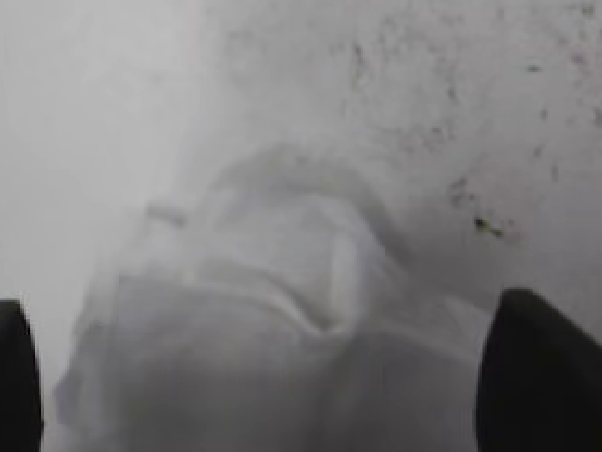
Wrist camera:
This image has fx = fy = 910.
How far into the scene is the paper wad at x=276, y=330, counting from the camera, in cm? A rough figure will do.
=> 13cm, roughly.
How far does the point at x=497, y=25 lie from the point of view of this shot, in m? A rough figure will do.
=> Looks like 0.14m.
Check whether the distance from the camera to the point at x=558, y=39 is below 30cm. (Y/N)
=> Y
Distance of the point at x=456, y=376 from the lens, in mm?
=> Its depth is about 145mm.
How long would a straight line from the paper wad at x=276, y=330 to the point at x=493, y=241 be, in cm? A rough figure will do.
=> Best guess: 4cm.
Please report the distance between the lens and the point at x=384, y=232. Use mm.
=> It's 141mm away.
